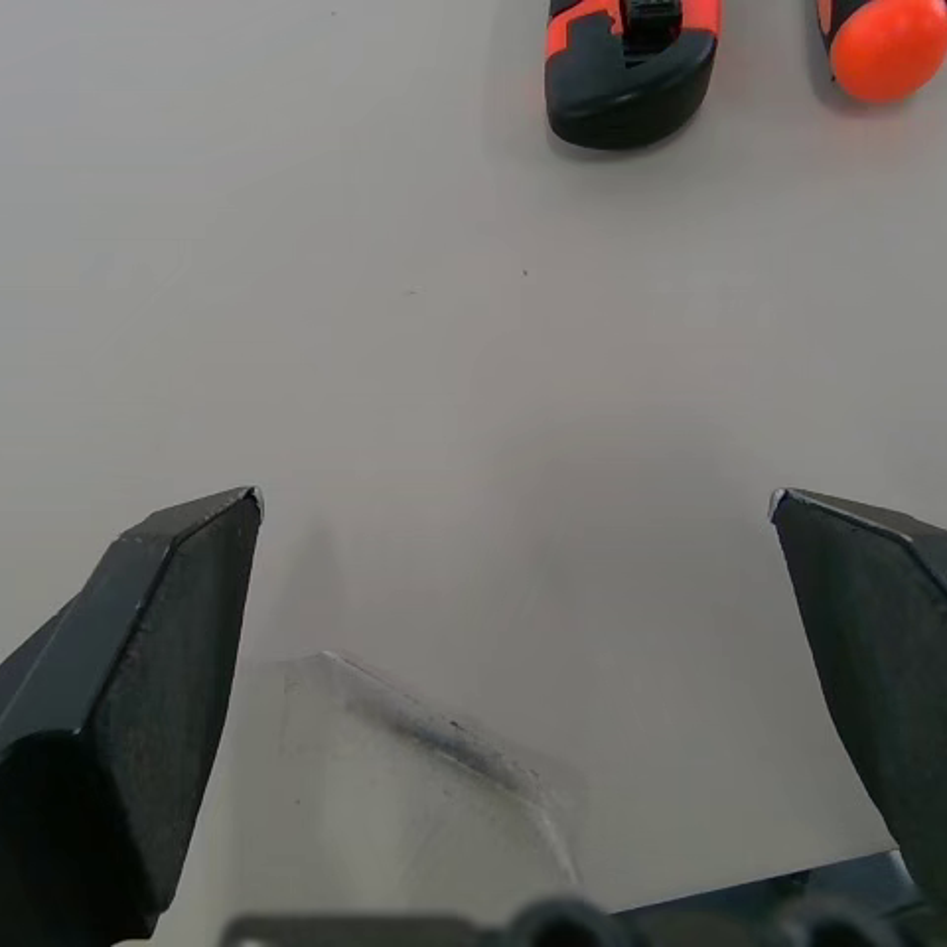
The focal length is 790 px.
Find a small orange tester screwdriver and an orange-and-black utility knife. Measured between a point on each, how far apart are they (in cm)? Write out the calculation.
Small orange tester screwdriver: at (884, 44), depth ≈ 15.2 cm
Orange-and-black utility knife: at (626, 60), depth ≈ 15.9 cm
Difference across the image ≈ 5.0 cm
Depth difference = 15.9 - 15.2 = 0.7 cm
Straight-line distance = sqrt(difference across the image^2 + depth difference^2) = sqrt(5.0^2 + 0.7^2) = 5.0 cm
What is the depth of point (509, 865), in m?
0.115
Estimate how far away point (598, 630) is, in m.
0.125
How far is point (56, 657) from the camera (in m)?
0.062
